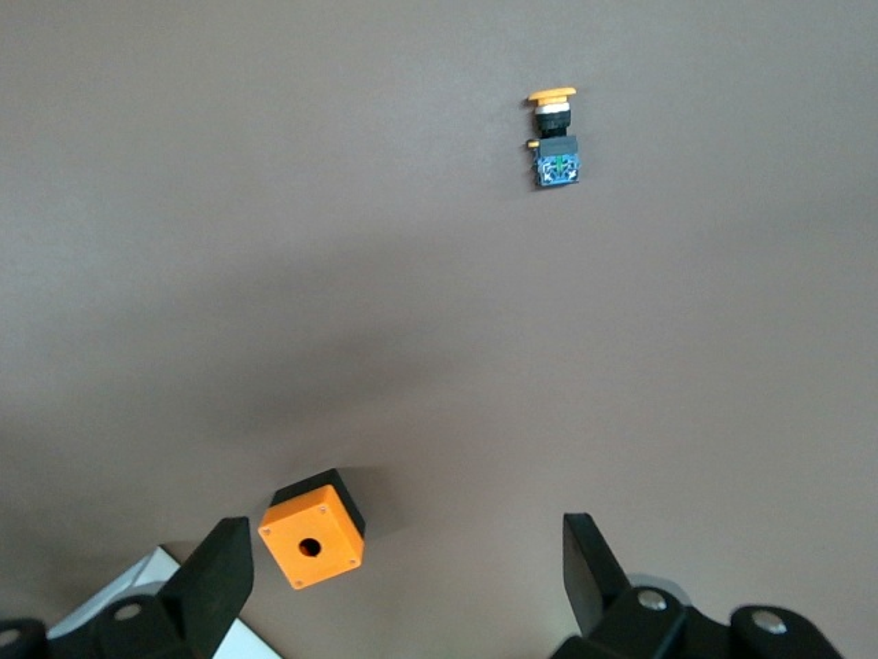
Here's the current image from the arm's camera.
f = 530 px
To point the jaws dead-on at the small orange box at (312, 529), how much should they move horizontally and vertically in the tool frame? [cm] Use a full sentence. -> For the TCP to aim directly at the small orange box, the required in-plane correction is 10.7 cm left and 16.2 cm down.
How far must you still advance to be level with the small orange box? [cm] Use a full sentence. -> Along where the gripper points, the separation between its tips and the small orange box is 31.4 cm.
